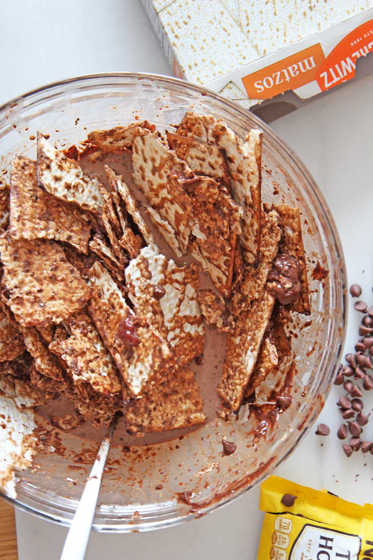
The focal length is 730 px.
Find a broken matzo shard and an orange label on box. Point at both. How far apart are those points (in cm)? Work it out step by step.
Broken matzo shard: at (238, 171), depth ≈ 46.0 cm
Orange label on box: at (285, 74), depth ≈ 47.1 cm
Difference across the image ≈ 7.2 cm
Depth difference = 47.1 - 46.0 = 1.1 cm
Straight-line distance = sqrt(difference across the image^2 + depth difference^2) = sqrt(7.2^2 + 1.1^2) = 7.3 cm
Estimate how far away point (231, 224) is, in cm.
46.7
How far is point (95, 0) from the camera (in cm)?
51.3
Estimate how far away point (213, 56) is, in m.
0.472
